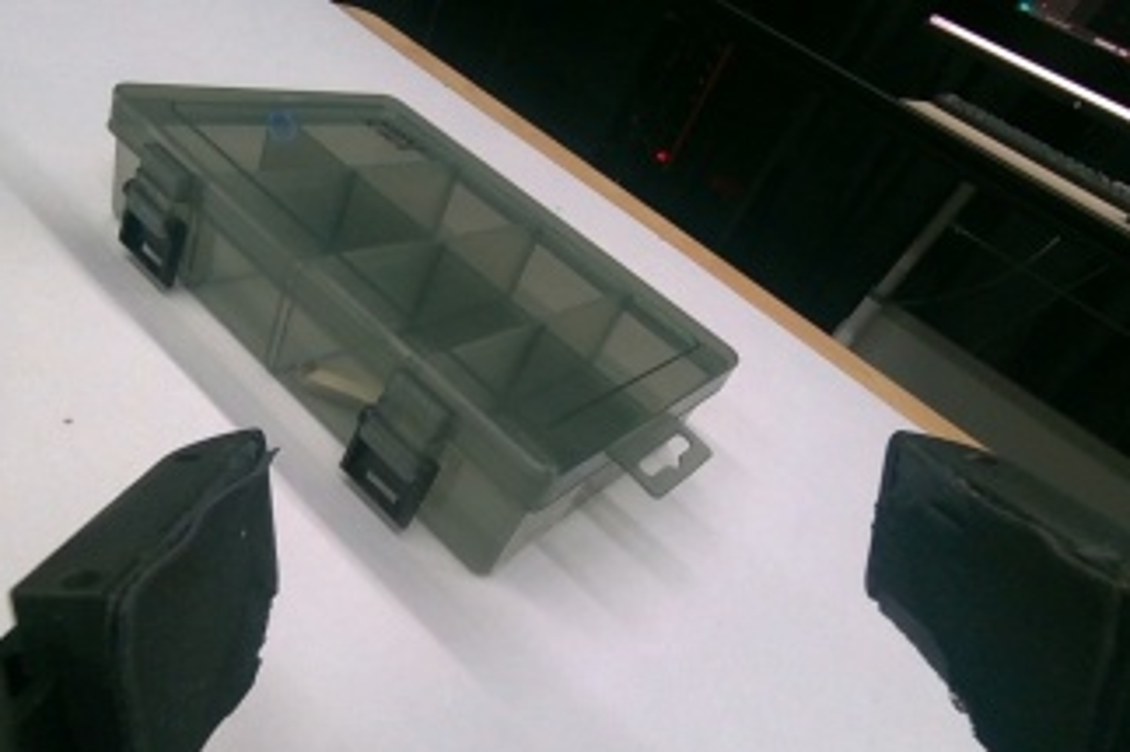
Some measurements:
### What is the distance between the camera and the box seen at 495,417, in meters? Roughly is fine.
Around 0.19 m

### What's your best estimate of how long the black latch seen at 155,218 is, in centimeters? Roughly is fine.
Around 4 cm

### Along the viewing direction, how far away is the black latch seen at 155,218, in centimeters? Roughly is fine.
Around 24 cm

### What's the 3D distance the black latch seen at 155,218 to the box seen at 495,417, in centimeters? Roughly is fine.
Around 13 cm

